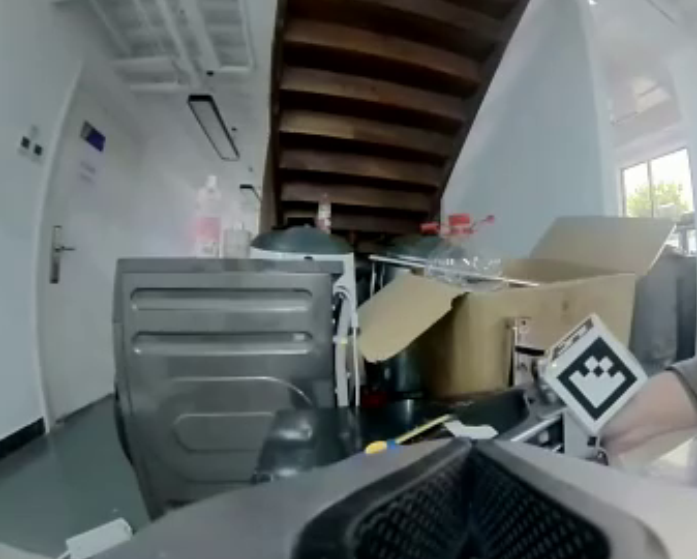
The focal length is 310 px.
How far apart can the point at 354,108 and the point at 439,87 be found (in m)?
0.55

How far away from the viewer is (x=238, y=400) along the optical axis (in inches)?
27.92

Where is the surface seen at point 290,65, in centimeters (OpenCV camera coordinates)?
(-41.4, -124.2, 173.7)

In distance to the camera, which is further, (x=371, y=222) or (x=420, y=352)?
(x=371, y=222)

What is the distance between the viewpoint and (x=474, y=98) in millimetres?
1728

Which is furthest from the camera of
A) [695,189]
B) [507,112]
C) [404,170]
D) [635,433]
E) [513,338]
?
[404,170]

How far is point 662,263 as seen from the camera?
1.01m

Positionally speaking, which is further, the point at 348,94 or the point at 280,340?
the point at 348,94

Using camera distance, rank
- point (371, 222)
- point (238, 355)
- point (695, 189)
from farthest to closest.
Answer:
point (371, 222) > point (695, 189) > point (238, 355)

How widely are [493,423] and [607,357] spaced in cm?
33.5

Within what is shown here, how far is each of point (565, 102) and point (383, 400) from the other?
1569 millimetres

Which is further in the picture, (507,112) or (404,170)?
(404,170)

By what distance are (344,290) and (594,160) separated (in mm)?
1123

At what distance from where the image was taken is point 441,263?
0.82 m

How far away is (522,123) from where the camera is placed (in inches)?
58.42

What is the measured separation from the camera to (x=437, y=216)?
2496 millimetres

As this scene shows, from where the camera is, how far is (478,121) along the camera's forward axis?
202.2cm

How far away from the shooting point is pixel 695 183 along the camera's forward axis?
3.147 ft

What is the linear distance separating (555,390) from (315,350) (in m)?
0.58

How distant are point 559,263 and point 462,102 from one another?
55.62 inches

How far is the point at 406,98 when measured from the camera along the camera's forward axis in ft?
5.87

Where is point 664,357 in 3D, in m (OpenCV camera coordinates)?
(1.527, 0.401, 0.988)

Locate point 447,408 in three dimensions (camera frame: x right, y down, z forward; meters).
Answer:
(0.177, 0.250, 0.549)
